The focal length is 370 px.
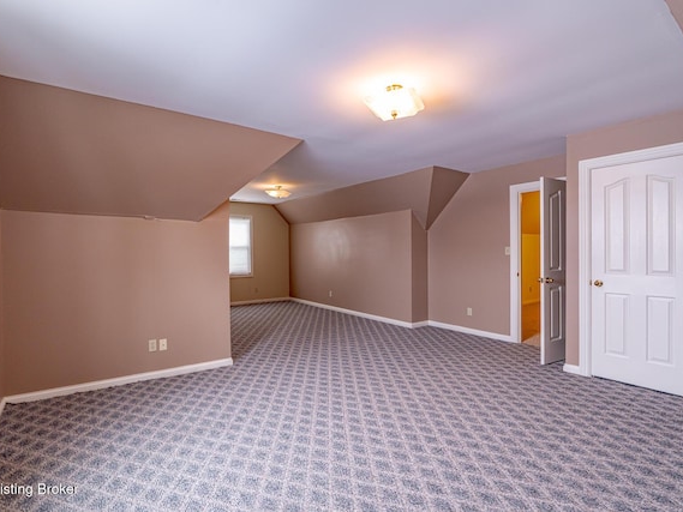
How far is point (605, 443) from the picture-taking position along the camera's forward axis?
8.05ft

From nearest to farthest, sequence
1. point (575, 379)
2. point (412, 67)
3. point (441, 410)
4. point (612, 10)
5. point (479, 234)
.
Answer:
point (612, 10)
point (412, 67)
point (441, 410)
point (575, 379)
point (479, 234)

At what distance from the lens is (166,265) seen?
3.77 meters

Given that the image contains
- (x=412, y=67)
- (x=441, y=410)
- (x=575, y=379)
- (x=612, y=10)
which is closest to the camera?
(x=612, y=10)

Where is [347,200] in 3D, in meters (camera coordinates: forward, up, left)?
(6.83, 1.02, -0.10)

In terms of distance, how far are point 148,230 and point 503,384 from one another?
12.3 feet

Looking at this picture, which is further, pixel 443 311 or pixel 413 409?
pixel 443 311

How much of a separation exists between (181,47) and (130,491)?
94.1 inches

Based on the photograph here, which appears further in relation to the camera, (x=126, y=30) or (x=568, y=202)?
(x=568, y=202)

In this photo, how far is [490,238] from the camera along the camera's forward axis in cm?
540

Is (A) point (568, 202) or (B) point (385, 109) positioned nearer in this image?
(B) point (385, 109)

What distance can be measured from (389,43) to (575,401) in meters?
3.09

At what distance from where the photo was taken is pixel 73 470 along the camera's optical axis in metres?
2.08

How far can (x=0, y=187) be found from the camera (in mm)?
2821

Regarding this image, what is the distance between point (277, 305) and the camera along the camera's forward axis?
27.9ft

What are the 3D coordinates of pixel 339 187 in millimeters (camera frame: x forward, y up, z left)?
(6409, 1182, 52)

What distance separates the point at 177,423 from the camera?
2664mm

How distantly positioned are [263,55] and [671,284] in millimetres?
3720

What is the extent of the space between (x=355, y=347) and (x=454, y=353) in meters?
1.23

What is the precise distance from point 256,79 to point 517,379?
11.5 feet

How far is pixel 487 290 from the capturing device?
17.9 ft

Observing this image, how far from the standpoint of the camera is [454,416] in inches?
111

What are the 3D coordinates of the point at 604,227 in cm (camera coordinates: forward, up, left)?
(363, 27, -249)
